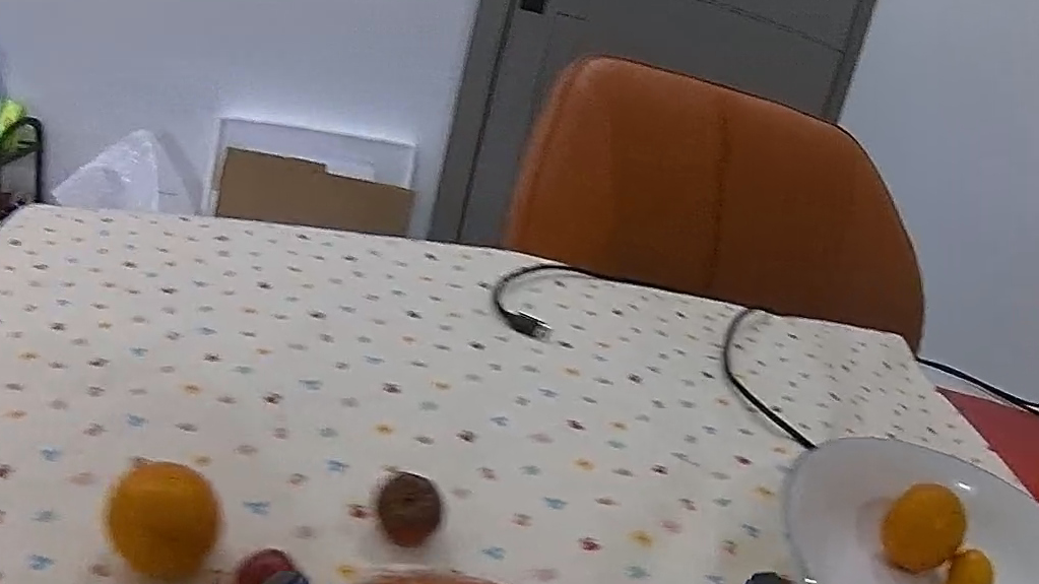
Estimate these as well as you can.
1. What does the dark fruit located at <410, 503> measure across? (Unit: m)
0.025
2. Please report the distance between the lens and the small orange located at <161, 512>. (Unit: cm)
21.0
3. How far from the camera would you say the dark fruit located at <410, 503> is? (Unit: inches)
10.3
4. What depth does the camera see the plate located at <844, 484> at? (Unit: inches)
12.7
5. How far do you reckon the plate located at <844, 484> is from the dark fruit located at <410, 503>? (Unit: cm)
19.4
